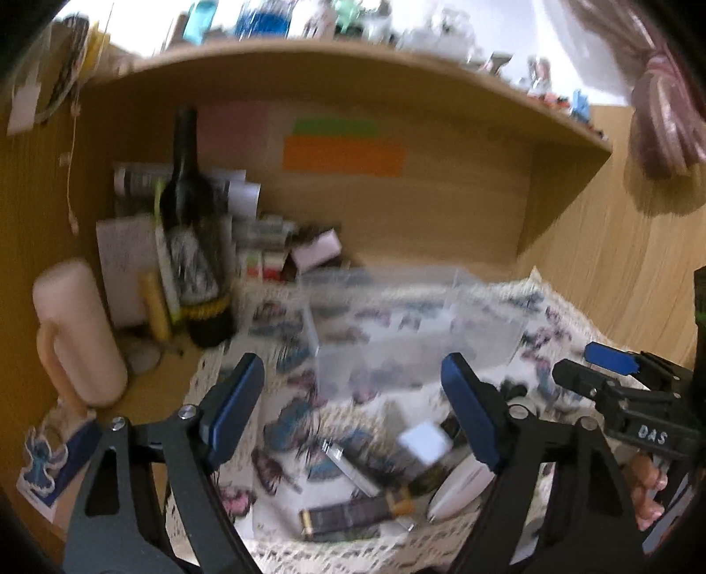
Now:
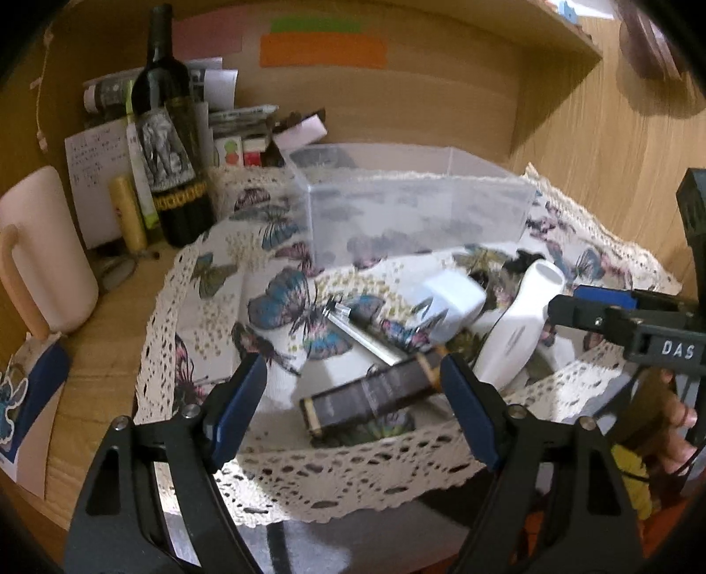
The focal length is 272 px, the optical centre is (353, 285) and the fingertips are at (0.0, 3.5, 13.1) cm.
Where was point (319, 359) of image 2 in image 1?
[316, 482]
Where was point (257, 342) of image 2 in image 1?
[270, 464]
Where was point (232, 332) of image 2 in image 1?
[251, 455]
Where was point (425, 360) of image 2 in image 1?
[391, 496]
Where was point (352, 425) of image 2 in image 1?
[334, 533]
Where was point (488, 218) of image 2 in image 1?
[485, 339]
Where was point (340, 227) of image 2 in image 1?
[344, 359]
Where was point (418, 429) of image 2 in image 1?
[382, 537]
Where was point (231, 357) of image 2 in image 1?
[250, 474]
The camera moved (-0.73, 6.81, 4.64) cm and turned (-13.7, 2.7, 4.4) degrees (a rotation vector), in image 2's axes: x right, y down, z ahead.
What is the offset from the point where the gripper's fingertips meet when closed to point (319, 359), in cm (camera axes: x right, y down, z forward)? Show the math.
In image 1: (316, 482)
Lens distortion: too large to triangulate
Estimated depth: about 15.6 cm
Right of the camera: about -2.0 cm
Down from the camera: about 4.4 cm
From the fingertips = (right, down, depth) - fingertips = (-2.0, 4.4, 15.6) - (0.0, 3.5, 13.1) = (-2.0, 0.9, 2.5) cm
Would closing now pinch that exact spot? no
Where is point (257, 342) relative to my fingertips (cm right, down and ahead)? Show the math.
In image 1: (270, 464)
Lens distortion: too large to triangulate
Estimated depth: about 15.9 cm
Right of the camera: about -6.0 cm
Down from the camera: about 3.6 cm
From the fingertips = (right, down, depth) - fingertips = (-6.0, 3.6, 15.9) - (0.0, 3.5, 13.1) = (-6.0, 0.1, 2.8) cm
Would closing now pinch that exact spot? no
